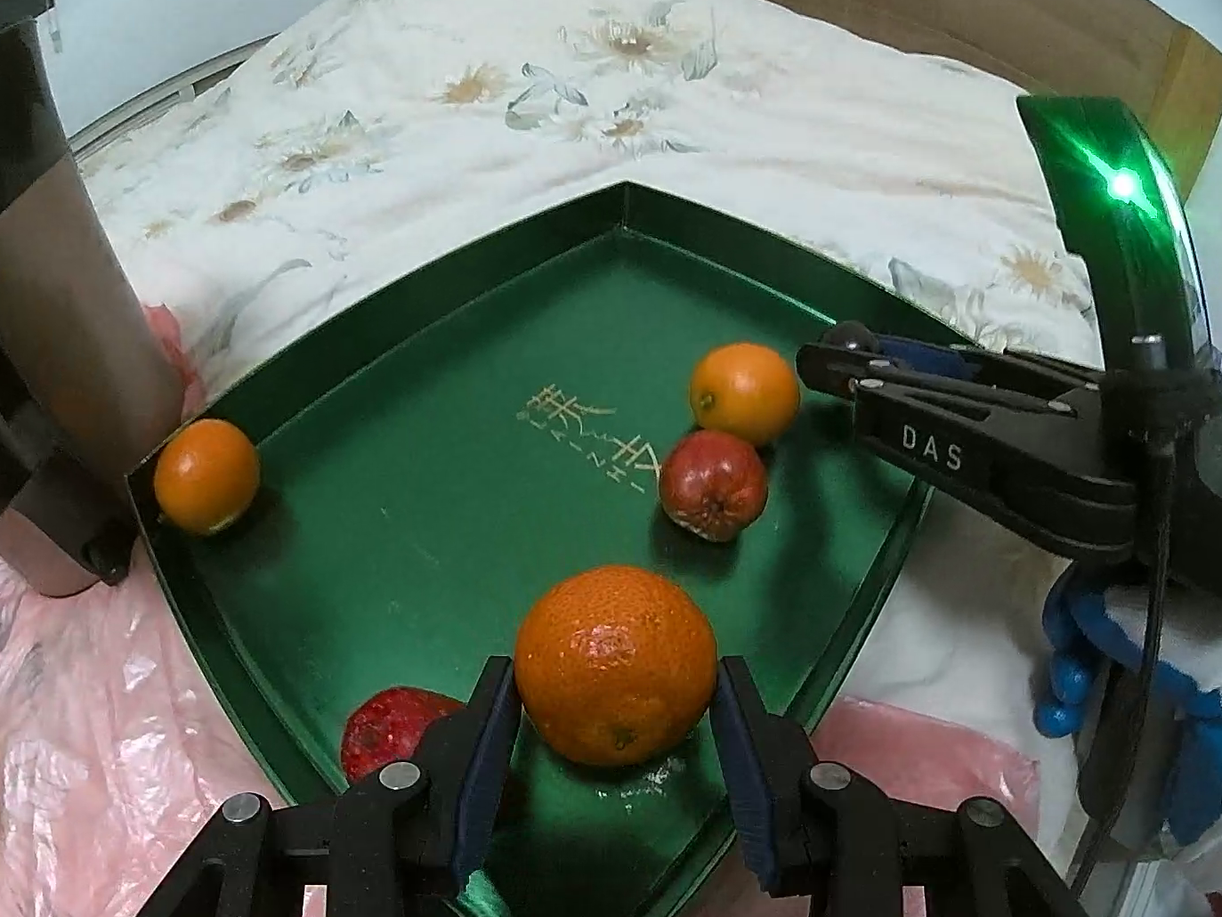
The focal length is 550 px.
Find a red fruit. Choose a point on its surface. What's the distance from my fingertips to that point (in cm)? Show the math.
Where the fingertips would meet: pixel (609, 673), depth ≈ 13.1 cm
Red fruit: pixel (714, 474), depth ≈ 15.2 cm
Ahead = object depth − fingertip depth = 15.2 − 13.1 = 2.1 cm
Right of the fingertips ≈ 3.0 cm
Down from the fingertips ≈ -5.1 cm
Distance = √(ahead² + right² + down²) = √(2.1² + 3.0² + (-5.1)²) = 6.3 cm
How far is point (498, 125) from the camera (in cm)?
37.7
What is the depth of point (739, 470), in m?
0.153
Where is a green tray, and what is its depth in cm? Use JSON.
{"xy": [462, 442], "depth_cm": 19.1}
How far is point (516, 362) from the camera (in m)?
0.216
